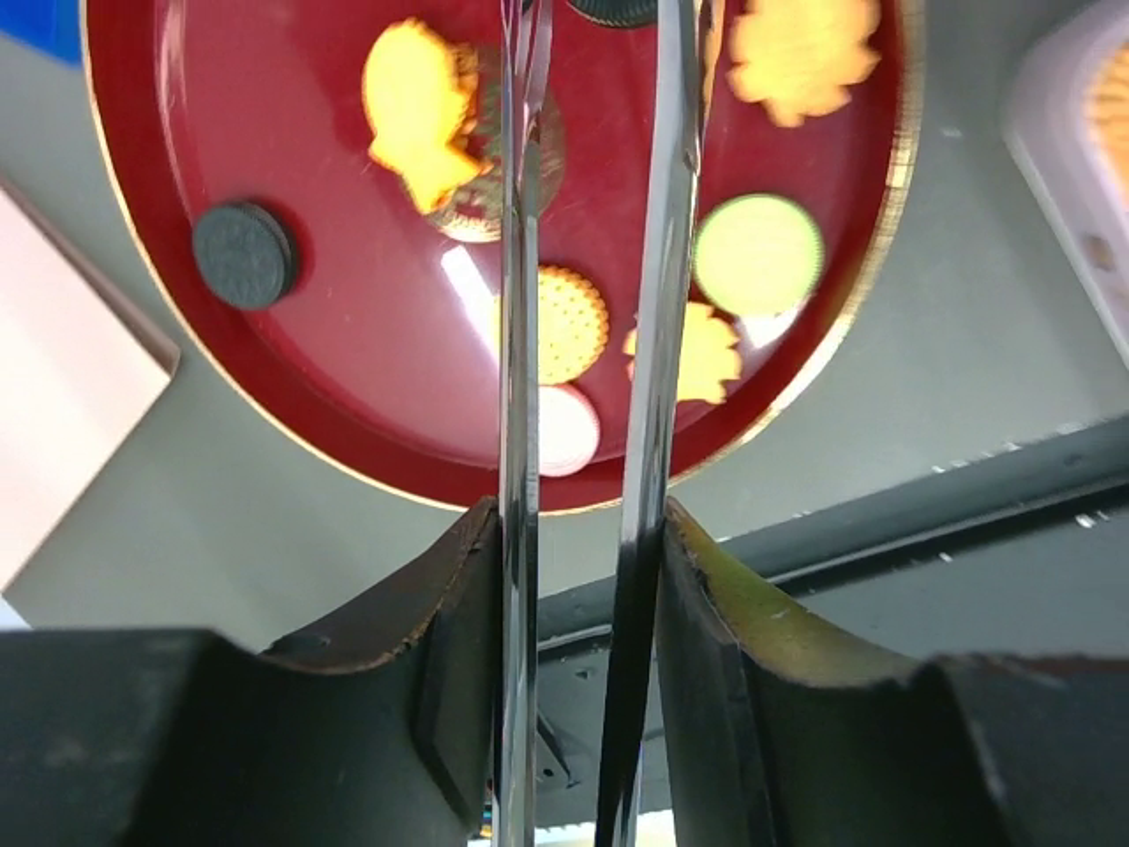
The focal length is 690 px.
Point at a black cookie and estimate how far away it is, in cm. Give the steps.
Pixel: (242, 254)
Edges: (245, 202), (245, 309)
Size in the image = 309 - 202 = 107 px
Actual size ≈ 4.6 cm
Depth = focal length · actual size / size in the image = 690 · 4.6 / 107 = 29.7 cm
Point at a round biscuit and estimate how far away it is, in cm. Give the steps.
Pixel: (561, 323)
Edges: (573, 272), (573, 378)
Size in the image = 378 - 272 = 106 px
Actual size ≈ 4.3 cm
Depth = focal length · actual size / size in the image = 690 · 4.3 / 106 = 28.0 cm
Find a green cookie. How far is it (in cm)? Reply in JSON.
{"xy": [759, 256], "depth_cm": 25.0}
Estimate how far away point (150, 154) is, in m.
0.286
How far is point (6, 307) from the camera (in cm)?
33.9
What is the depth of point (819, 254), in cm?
24.7
